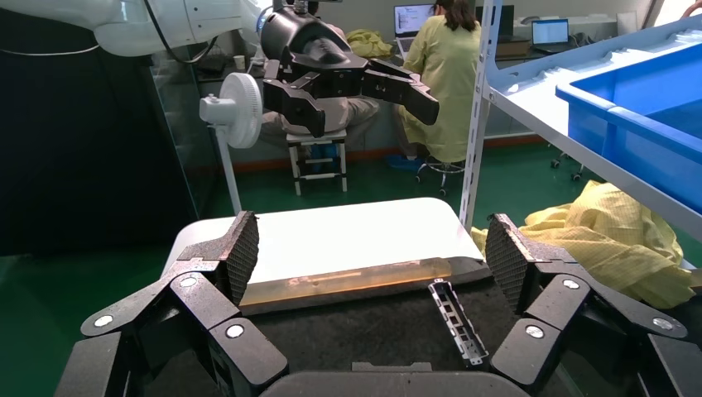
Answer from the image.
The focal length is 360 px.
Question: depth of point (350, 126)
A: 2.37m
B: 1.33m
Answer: A: 2.37m

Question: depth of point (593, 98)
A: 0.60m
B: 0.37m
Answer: B: 0.37m

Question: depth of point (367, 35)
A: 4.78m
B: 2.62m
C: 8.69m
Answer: B: 2.62m

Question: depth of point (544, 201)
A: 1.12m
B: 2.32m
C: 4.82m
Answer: B: 2.32m

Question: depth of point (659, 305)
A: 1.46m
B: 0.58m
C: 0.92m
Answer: B: 0.58m

